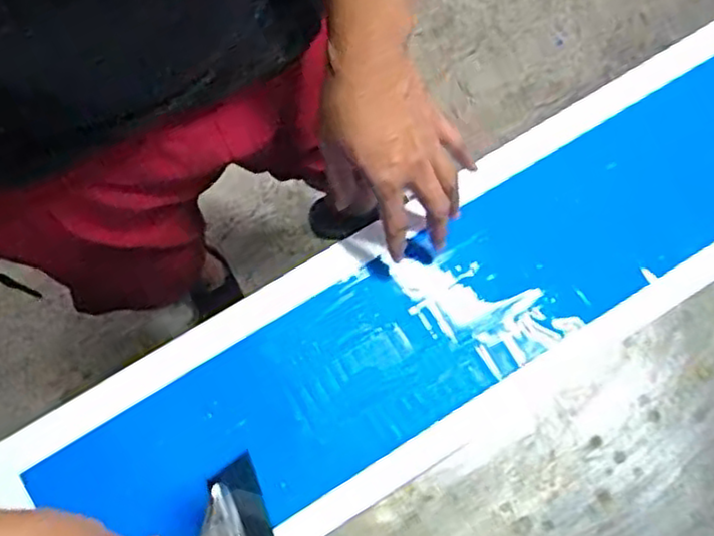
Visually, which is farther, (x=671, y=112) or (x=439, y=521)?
(x=671, y=112)

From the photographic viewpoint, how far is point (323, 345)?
1.938 feet

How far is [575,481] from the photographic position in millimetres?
590

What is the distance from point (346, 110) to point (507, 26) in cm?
120.0

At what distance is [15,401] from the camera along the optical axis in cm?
128.4

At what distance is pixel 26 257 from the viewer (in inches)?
20.92

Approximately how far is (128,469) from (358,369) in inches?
8.07

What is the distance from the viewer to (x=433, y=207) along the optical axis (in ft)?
1.803

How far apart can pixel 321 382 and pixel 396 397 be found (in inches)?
2.51

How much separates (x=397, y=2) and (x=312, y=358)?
292mm

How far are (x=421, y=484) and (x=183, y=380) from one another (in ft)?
0.716

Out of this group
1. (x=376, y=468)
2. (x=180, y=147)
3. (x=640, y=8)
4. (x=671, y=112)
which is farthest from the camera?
(x=640, y=8)

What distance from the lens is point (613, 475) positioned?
594 mm

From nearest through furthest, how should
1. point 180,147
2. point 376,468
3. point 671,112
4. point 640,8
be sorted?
point 180,147
point 376,468
point 671,112
point 640,8

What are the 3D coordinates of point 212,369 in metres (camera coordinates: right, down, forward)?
(-0.126, 0.088, 0.588)

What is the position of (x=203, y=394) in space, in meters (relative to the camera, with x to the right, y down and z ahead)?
(-0.132, 0.108, 0.579)

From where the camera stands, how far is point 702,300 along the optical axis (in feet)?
2.088

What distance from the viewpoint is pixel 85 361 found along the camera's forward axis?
4.297 feet

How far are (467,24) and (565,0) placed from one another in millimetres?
226

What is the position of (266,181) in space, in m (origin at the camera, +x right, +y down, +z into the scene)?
(-0.187, -0.174, 1.392)

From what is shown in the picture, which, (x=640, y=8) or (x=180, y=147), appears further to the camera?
(x=640, y=8)

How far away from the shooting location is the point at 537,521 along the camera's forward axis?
578mm
